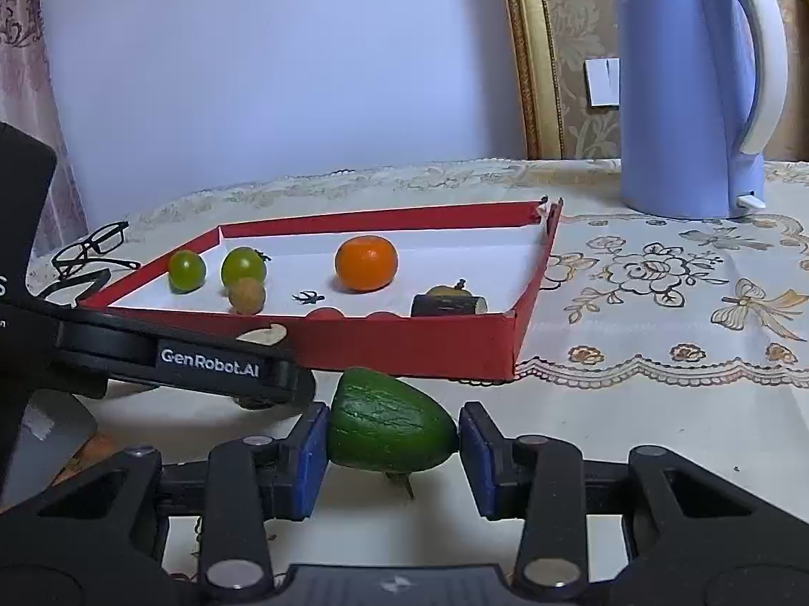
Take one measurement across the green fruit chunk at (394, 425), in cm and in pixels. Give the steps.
True size ~ 2.4 cm
Edge pixels: (385, 472), (403, 382)
Apparent size = sqrt((403 - 385)**2 + (472 - 382)**2) = 92 px
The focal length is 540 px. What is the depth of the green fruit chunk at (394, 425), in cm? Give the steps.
Depth = focal length * true size / apparent size = 540 * 2.4 / 92 = 14.1 cm
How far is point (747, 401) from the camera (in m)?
0.192
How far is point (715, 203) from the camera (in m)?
0.406
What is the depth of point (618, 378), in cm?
23.1
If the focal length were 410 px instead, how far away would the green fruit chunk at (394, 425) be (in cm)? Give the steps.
Depth = focal length * true size / apparent size = 410 * 2.4 / 92 = 10.7 cm
